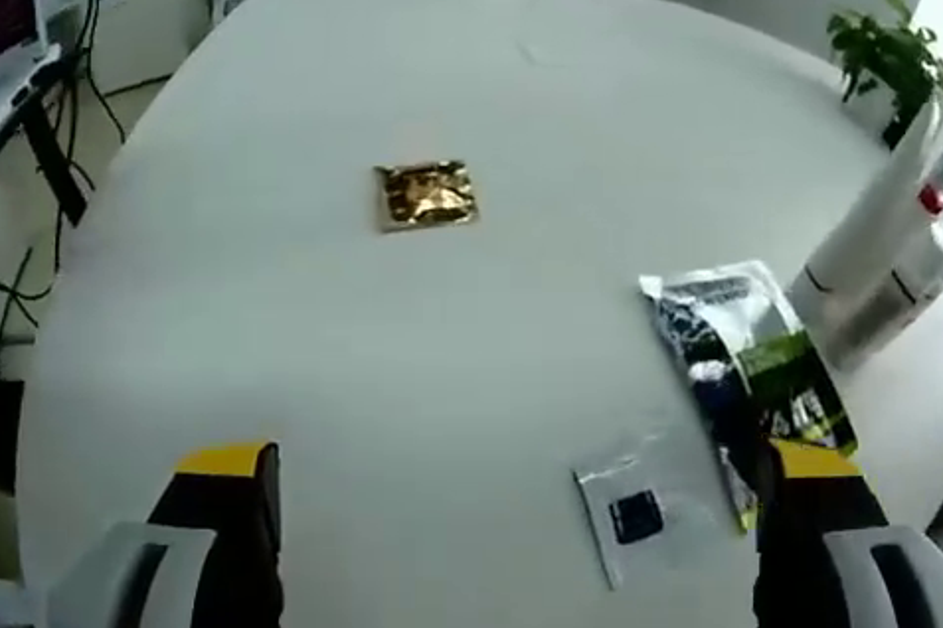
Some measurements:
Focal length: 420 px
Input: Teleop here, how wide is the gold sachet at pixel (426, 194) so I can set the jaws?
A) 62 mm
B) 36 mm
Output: A)
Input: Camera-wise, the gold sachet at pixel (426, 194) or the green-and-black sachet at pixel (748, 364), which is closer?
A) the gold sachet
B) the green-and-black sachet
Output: B)
